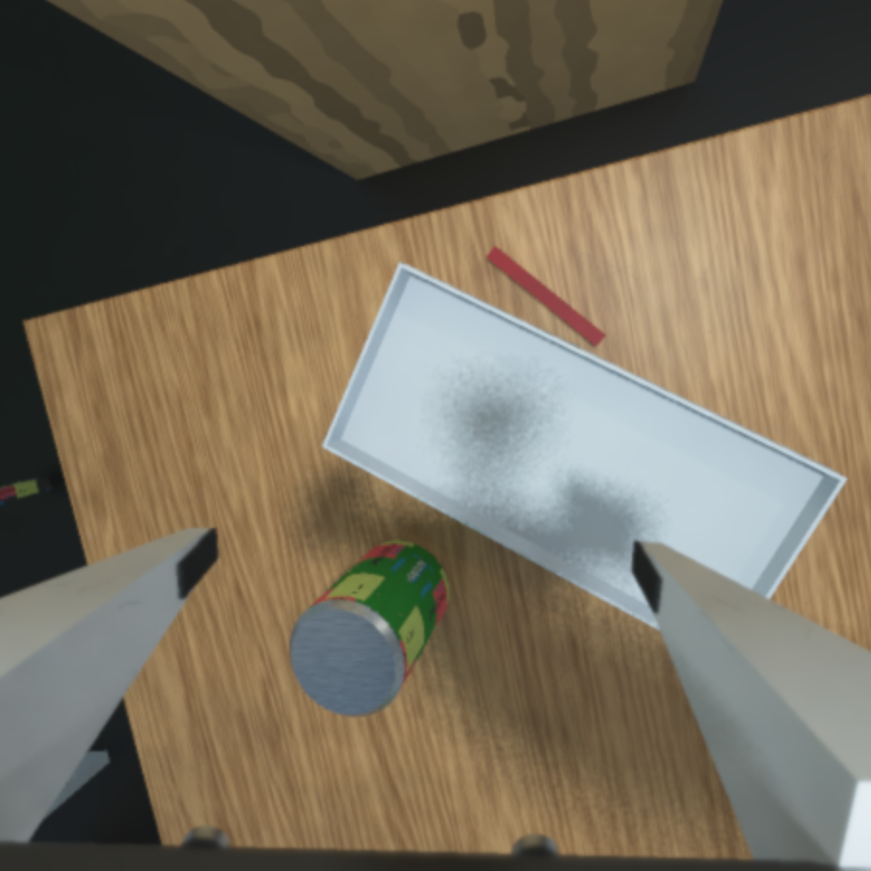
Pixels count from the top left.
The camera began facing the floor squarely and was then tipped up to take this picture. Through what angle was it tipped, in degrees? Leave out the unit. 19
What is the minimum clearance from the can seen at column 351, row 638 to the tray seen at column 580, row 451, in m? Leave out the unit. 0.041
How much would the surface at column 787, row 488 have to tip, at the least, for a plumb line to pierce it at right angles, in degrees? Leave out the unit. 0
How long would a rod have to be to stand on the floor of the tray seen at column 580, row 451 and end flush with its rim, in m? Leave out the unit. 0.024
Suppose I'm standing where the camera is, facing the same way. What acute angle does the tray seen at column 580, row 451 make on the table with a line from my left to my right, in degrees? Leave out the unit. 25
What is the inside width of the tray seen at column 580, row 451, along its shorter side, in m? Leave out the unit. 0.136
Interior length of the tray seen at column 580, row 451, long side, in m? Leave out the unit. 0.302
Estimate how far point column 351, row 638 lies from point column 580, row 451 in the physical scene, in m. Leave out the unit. 0.189
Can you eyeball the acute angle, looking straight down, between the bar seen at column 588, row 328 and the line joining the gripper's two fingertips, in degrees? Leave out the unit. 37
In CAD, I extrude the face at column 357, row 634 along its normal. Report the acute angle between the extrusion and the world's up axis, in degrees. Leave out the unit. 0
